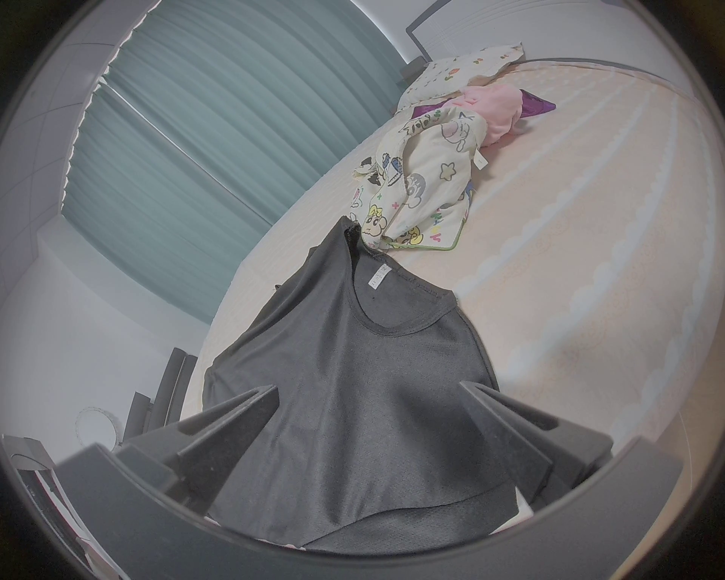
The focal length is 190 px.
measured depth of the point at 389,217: 0.205 m
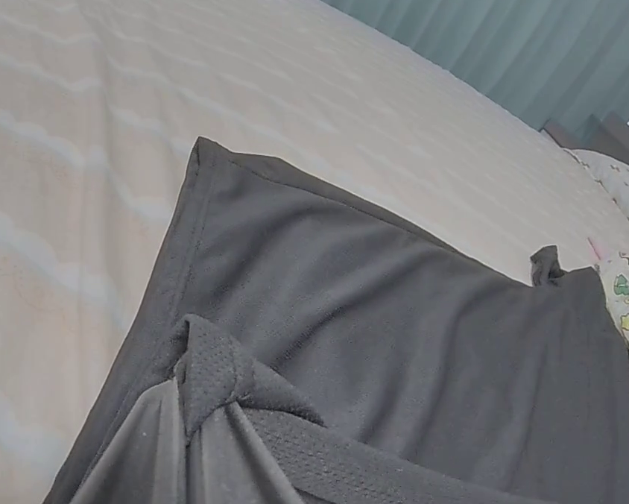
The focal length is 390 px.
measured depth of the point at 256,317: 0.207 m
